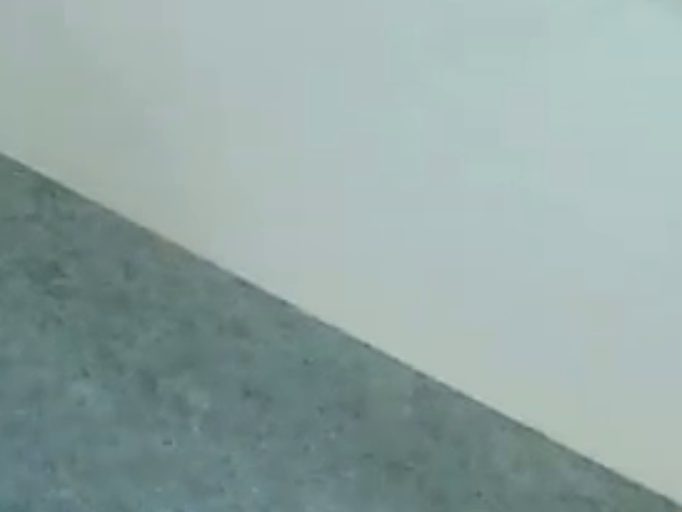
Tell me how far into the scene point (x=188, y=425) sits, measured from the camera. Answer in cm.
Its depth is about 45.5 cm.
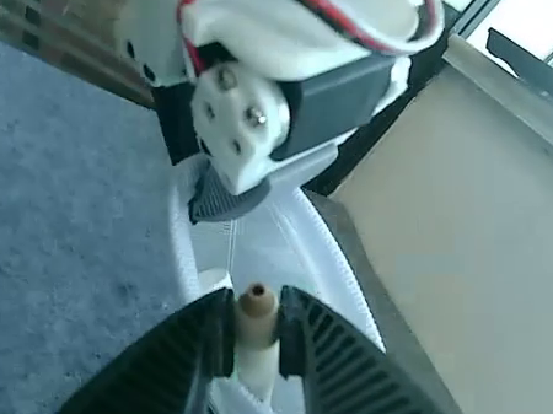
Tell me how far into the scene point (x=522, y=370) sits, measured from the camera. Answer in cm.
Its depth is about 50.3 cm.
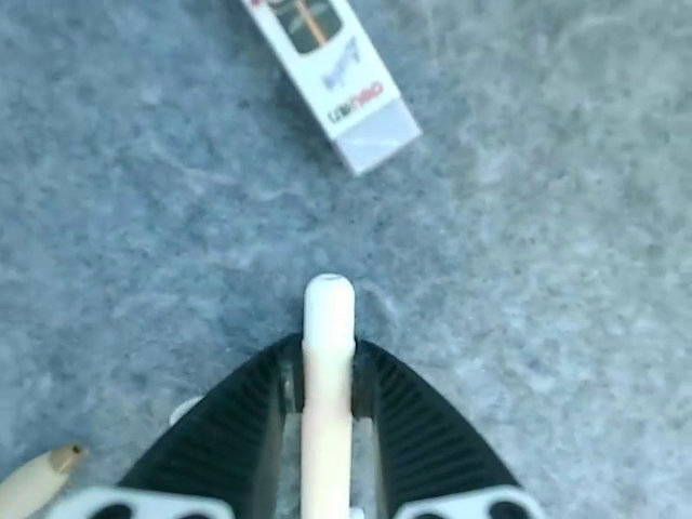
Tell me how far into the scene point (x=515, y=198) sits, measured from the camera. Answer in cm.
Its depth is about 11.0 cm.
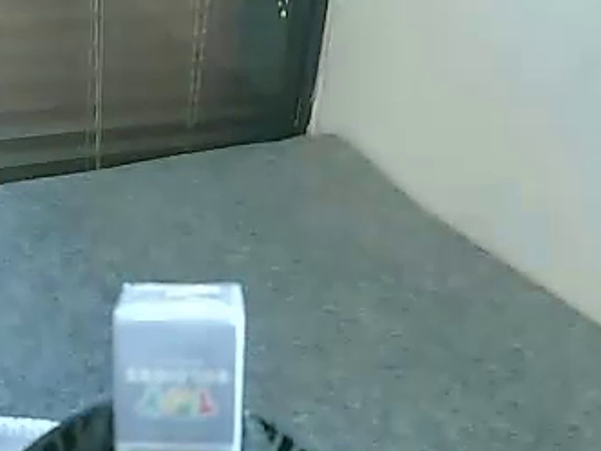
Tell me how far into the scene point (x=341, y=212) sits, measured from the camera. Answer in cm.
Its depth is about 60.1 cm.
